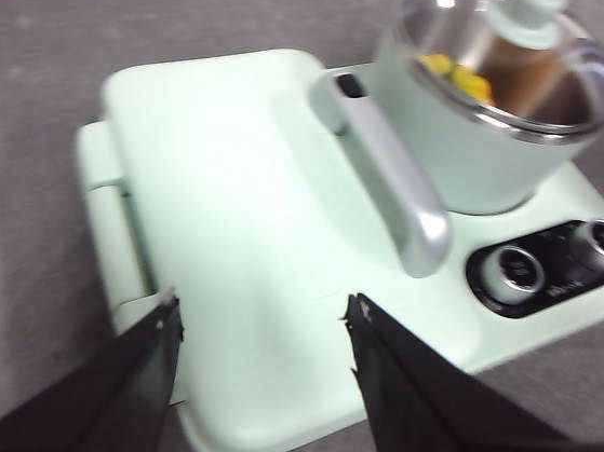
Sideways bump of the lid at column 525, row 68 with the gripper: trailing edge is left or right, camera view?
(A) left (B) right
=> (A)
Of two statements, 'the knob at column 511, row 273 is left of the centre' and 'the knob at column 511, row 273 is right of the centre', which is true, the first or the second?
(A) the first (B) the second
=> (B)
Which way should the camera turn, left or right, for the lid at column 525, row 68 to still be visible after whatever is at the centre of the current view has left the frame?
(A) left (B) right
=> (B)
